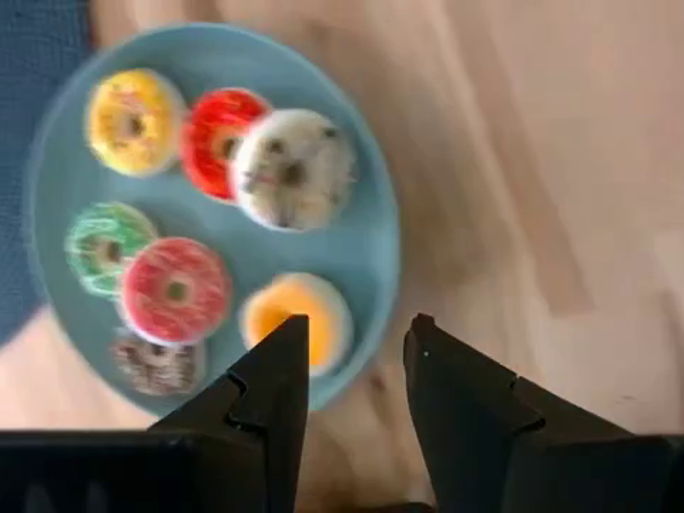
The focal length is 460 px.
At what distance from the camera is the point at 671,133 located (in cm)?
17.5

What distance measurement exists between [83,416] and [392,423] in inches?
7.09

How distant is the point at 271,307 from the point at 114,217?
92 mm

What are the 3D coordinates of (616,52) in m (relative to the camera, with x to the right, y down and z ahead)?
(0.102, -0.076, 0.175)

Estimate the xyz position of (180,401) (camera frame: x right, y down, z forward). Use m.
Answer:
(-0.082, 0.073, 0.228)

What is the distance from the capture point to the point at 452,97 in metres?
0.190

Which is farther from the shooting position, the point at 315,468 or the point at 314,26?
the point at 315,468

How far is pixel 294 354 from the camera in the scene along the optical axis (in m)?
0.081

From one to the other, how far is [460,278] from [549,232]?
0.129 feet

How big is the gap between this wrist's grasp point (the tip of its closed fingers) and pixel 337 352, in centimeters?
9.7

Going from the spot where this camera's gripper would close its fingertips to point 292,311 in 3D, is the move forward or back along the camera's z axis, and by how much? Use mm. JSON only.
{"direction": "forward", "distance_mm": 95}

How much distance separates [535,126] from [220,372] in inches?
7.21

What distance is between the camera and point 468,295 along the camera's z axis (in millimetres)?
201

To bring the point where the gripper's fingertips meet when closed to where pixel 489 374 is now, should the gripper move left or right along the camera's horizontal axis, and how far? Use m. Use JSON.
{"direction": "right", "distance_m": 0.019}

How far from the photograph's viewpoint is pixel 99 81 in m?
0.207

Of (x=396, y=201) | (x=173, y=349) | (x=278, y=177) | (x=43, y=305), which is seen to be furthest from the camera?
(x=43, y=305)

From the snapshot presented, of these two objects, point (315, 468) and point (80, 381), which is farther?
point (80, 381)

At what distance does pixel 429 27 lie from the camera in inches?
7.41

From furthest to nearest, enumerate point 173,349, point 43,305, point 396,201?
point 43,305 > point 173,349 > point 396,201

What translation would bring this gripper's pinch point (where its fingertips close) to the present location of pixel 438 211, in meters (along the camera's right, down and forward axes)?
(0.036, -0.039, 0.089)

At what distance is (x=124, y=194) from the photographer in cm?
22.9

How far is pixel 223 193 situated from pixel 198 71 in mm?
57

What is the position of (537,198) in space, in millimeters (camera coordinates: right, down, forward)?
(79, -23, 189)

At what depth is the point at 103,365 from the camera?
0.748 ft

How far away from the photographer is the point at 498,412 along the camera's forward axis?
0.064 m

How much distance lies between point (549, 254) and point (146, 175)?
0.181m

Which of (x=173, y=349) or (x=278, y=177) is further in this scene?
(x=173, y=349)
